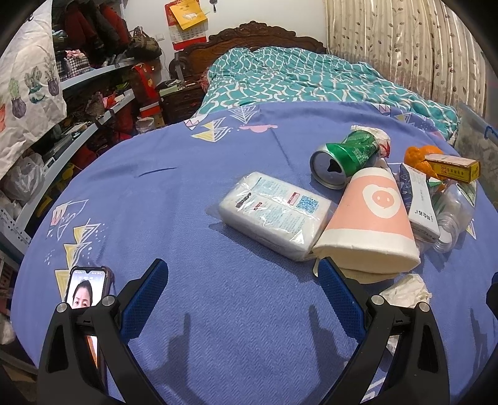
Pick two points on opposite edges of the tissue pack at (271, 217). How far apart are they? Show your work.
Actual size ≈ 6.7 cm
Endpoints: (260, 243), (287, 182)
Size in the image = √((287 − 260)² + (243 − 182)²) = 67 px
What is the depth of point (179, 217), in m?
0.222
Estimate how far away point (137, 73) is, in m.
1.250
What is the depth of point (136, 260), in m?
0.184
